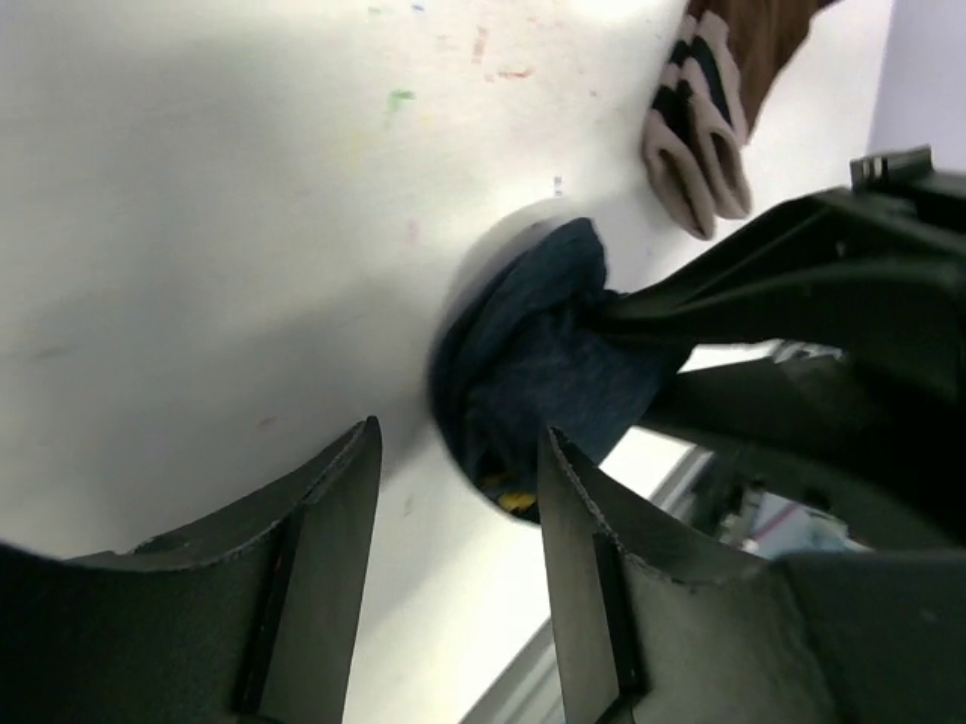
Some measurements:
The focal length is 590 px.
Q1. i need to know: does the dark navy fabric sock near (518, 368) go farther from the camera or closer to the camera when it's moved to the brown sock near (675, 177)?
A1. farther

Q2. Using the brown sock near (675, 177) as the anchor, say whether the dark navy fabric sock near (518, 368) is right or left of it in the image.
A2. left

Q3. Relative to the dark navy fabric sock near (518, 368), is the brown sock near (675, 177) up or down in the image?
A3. up

